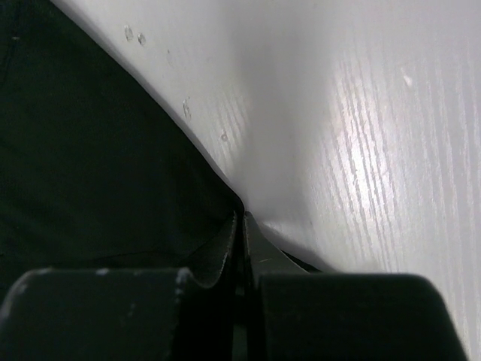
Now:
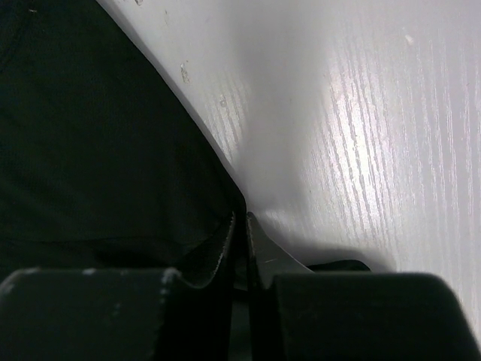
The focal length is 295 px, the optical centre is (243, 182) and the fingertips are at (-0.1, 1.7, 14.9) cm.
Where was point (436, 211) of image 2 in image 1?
[437, 244]
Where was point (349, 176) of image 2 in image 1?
[350, 209]
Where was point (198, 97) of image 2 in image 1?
[200, 130]
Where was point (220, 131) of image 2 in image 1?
[221, 160]
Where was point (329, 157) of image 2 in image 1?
[330, 190]
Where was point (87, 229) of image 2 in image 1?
[89, 249]
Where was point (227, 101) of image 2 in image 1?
[228, 136]
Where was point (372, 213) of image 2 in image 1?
[373, 245]
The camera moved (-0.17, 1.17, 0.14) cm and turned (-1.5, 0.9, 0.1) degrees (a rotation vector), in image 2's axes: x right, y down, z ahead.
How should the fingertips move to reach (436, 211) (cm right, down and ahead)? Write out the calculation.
Same point in image 1: (437, 244)
Lens distortion: small
Corrected for the turn = (437, 244) rotated by (1.5, -0.9, -0.1) degrees = (430, 235)
Parallax in y = 235 - 211 = 24 px
Pixels from centre = 235 - 182 = 53 px
Depth = (focal length * move down - pixels from centre * move ahead) / parallax = (295 * 1.17 - 53 * 0.14) / 24 = (345.15 - 7.42) / 24 = 337.73 / 24 = 14.1 cm
Right of the camera = (x - centre x) * depth / focal length = (436 - 243) * 14.1 / 295 = 9.2 cm
Down from the camera = (y - centre y) * depth / focal length = (211 - 182) * 14.1 / 295 = 1.4 cm
From the fingertips = (right, down, depth) - fingertips = (9.2, 1.4, 14.1) - (-0.1, 1.7, 14.9) = (9.3, -0.3, -0.8) cm
Is that point where the fingertips would close? no
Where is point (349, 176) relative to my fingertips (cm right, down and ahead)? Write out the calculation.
Same point in image 1: (350, 209)
Lens distortion: small
Corrected for the turn = (350, 209) rotated by (1.5, -0.9, -0.1) degrees = (345, 201)
Parallax in y = 201 - 176 = 25 px
Pixels from centre = 201 - 182 = 19 px
Depth = (focal length * move down - pixels from centre * move ahead) / parallax = (295 * 1.17 - 19 * 0.14) / 25 = (345.15 - 2.66) / 25 = 342.49 / 25 = 13.7 cm
Right of the camera = (x - centre x) * depth / focal length = (349 - 243) * 13.7 / 295 = 4.9 cm
Down from the camera = (y - centre y) * depth / focal length = (176 - 182) * 13.7 / 295 = -0.3 cm
From the fingertips = (right, down, depth) - fingertips = (4.9, -0.3, 13.7) - (-0.1, 1.7, 14.9) = (5.0, -2.0, -1.2) cm
Is that point where the fingertips would close? no
